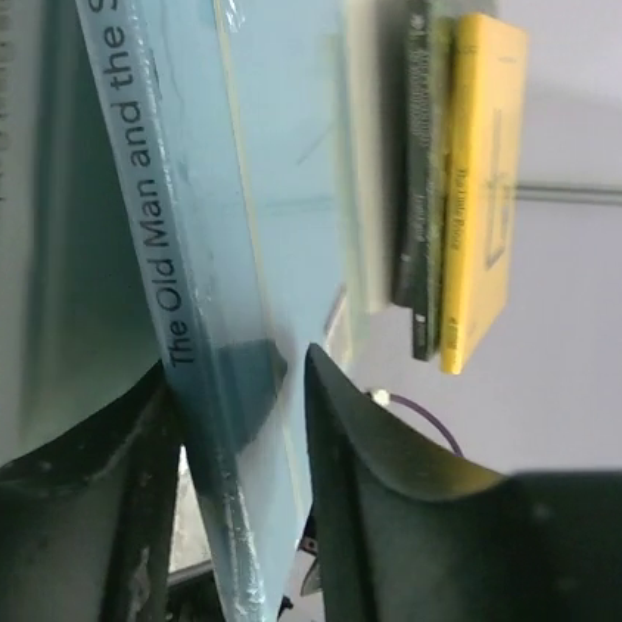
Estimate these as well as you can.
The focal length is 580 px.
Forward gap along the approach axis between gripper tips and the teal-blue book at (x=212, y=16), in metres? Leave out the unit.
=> 0.038
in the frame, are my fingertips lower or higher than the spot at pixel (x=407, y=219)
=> lower
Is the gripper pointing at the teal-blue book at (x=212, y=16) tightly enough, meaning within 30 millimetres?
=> no
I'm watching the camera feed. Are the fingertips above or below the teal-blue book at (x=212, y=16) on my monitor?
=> below
